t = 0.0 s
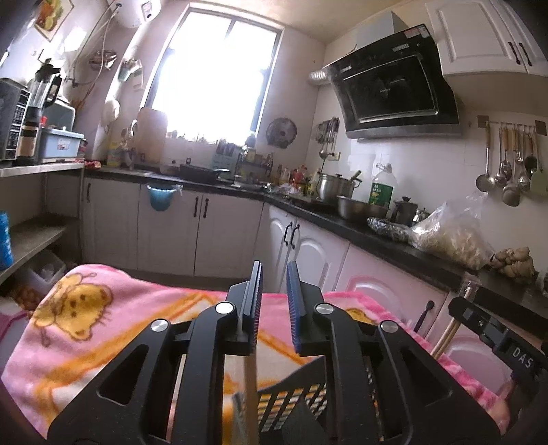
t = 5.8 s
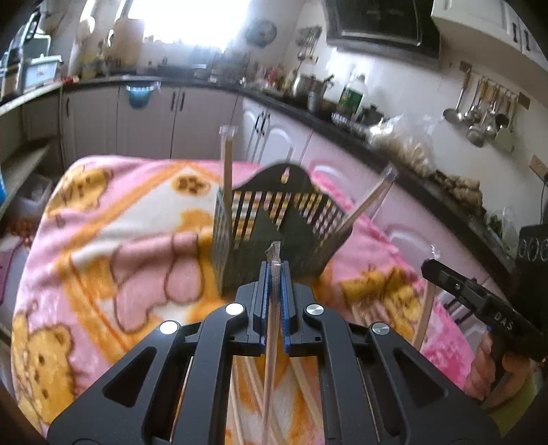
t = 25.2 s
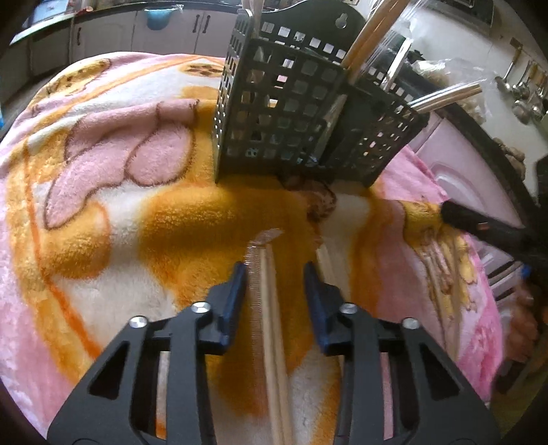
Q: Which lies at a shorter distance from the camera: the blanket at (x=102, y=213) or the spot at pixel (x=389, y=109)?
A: the blanket at (x=102, y=213)
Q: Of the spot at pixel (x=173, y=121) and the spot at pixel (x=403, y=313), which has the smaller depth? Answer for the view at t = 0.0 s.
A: the spot at pixel (x=403, y=313)
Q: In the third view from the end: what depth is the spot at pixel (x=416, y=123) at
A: around 86.2 cm
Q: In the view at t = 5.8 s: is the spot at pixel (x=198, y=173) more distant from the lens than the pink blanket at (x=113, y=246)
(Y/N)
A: Y
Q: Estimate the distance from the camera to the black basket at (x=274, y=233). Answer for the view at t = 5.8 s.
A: around 23.7 cm
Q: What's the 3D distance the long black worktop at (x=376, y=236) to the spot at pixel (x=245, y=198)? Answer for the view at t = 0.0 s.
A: around 92.5 cm
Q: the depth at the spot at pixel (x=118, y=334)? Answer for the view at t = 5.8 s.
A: around 16.4 cm
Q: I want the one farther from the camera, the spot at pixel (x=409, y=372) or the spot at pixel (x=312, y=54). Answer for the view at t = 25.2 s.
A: the spot at pixel (x=312, y=54)
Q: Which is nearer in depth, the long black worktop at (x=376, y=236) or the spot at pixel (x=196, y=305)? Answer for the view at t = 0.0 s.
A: the spot at pixel (x=196, y=305)
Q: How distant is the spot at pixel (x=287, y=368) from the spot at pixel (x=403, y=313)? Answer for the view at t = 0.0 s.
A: around 37.4 cm
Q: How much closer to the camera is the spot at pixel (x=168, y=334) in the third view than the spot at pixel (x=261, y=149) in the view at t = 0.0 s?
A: 181.3 cm
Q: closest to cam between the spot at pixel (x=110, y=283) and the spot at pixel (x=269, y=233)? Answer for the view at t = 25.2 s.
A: the spot at pixel (x=110, y=283)
